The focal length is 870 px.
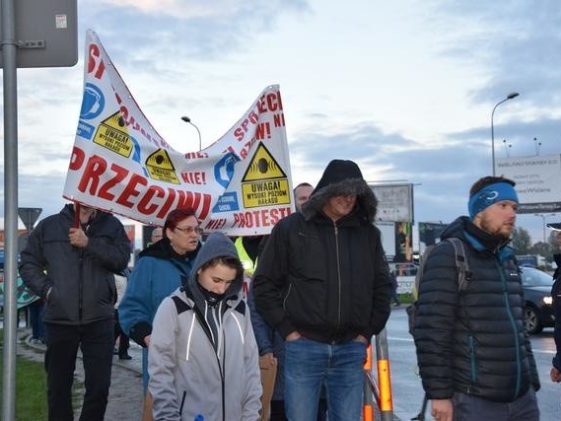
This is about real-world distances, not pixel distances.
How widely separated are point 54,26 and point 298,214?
1.75 m

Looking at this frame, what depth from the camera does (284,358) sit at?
17.6 ft

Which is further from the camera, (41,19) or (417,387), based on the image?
(417,387)

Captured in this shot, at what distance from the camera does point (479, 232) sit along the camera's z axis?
4.40 m

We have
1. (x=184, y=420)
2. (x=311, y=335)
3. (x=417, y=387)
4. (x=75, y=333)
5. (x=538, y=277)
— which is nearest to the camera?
(x=184, y=420)

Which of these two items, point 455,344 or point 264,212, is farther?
point 264,212

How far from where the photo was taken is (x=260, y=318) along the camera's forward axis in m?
5.27

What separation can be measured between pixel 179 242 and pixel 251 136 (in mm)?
2015

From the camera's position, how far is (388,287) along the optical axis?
5140 mm

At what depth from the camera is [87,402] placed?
6114mm

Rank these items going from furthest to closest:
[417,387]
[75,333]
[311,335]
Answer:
[417,387], [75,333], [311,335]

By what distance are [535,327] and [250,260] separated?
45.1 feet

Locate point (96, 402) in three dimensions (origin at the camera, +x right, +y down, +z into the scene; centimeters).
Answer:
(-129, 135, 612)

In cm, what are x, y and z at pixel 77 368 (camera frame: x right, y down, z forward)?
(-309, 240, 1328)

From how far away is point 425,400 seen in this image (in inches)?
335

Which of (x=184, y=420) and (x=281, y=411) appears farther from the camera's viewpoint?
(x=281, y=411)

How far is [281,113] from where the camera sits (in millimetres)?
7270

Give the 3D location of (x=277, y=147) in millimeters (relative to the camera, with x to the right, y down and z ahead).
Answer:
(-25, -524, 7234)

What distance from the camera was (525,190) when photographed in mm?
60084

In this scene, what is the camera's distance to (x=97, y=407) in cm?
612

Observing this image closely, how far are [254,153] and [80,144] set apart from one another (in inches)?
78.7

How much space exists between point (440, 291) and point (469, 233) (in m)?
0.36

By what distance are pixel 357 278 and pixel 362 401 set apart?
84 cm
